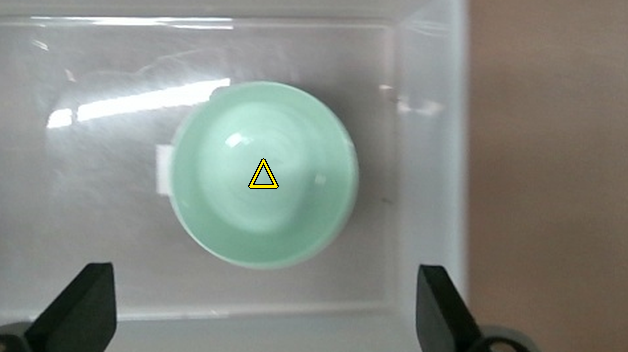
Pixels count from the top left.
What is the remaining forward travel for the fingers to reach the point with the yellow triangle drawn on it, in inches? 8.4 in.
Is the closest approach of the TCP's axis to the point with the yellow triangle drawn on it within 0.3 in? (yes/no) No.
